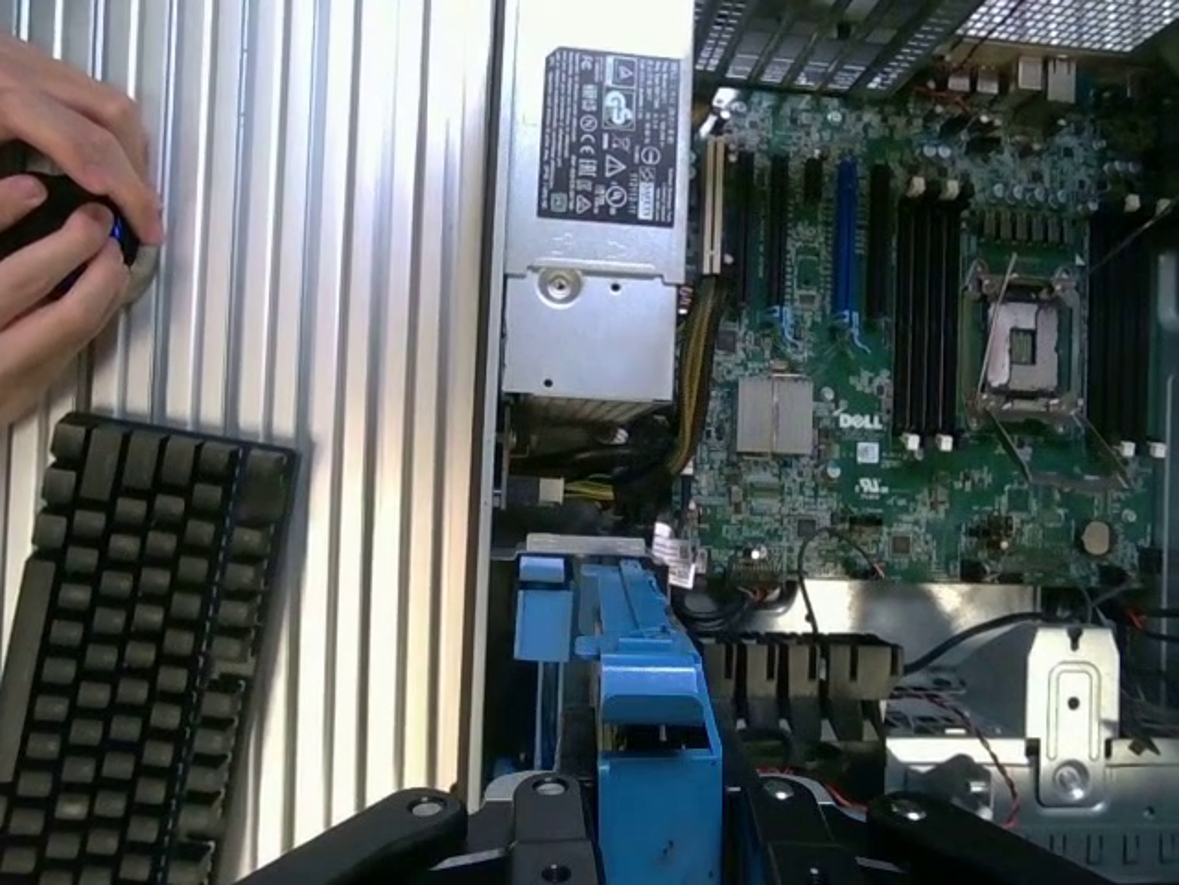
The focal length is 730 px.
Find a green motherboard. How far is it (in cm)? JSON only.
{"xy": [964, 507], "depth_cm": 42.4}
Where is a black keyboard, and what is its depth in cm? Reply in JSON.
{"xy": [157, 533], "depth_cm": 37.1}
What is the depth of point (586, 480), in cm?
33.6
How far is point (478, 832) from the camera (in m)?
0.095
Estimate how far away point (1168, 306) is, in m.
0.437
